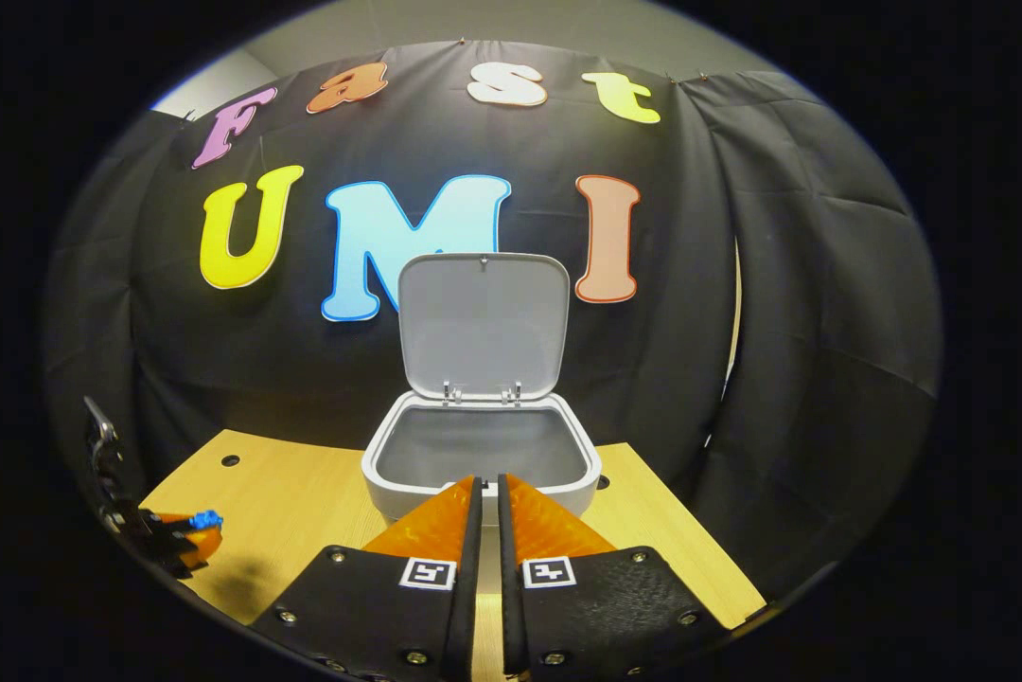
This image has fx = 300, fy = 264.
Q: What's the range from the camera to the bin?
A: ~419 millimetres
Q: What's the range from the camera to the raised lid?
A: ~351 millimetres
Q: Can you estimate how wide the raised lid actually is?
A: ~200 millimetres
